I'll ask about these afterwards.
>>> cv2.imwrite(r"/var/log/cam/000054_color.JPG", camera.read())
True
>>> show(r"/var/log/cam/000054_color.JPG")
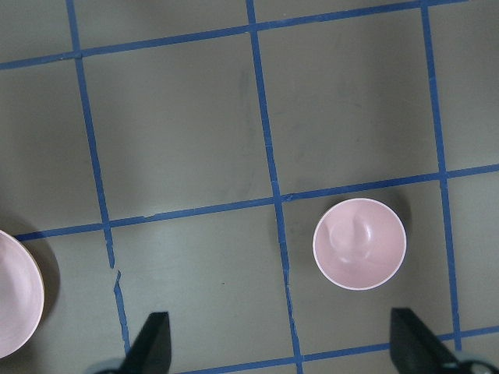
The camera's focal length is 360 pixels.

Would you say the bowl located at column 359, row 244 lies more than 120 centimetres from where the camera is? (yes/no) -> No.
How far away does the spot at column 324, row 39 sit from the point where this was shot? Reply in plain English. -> It's roughly 49.0 centimetres from the lens.
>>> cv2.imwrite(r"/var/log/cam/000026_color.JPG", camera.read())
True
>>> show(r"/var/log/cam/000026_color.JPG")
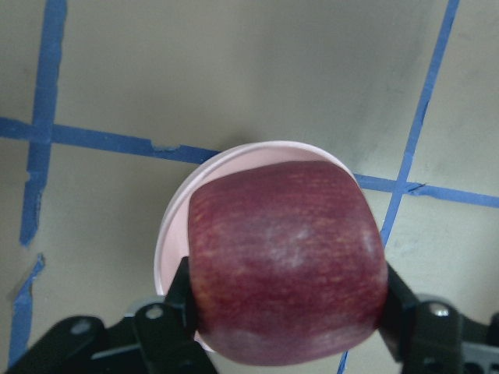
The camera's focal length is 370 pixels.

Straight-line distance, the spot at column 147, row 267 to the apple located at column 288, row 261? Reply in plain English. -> approx 13.4 centimetres
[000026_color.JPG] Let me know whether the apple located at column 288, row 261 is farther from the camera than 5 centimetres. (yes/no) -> Yes.
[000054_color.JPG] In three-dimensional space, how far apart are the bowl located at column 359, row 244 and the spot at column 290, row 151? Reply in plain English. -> That's roughly 16.4 centimetres.
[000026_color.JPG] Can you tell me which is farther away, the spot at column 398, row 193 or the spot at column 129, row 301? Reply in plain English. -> the spot at column 398, row 193
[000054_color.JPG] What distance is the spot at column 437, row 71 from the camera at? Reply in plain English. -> Looks like 49.5 centimetres.
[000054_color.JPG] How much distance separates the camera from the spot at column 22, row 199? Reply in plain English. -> I'd say 50.3 centimetres.
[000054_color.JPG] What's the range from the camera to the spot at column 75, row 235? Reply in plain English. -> 50.8 centimetres, roughly.
